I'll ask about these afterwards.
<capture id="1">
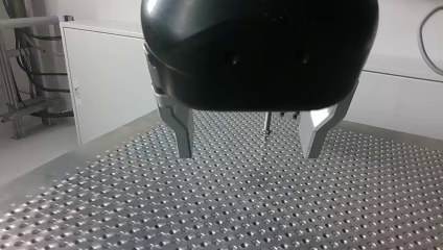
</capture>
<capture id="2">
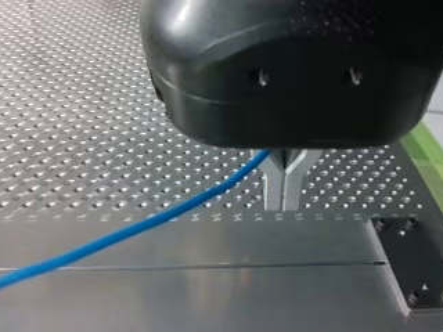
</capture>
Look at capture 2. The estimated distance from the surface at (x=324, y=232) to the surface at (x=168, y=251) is 0.5 ft.
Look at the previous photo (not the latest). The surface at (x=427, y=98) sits 3.3 ft from the camera.
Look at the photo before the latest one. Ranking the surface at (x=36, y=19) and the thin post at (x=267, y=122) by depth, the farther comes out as the surface at (x=36, y=19).
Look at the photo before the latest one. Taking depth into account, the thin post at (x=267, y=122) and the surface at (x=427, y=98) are 2.3 ft apart.
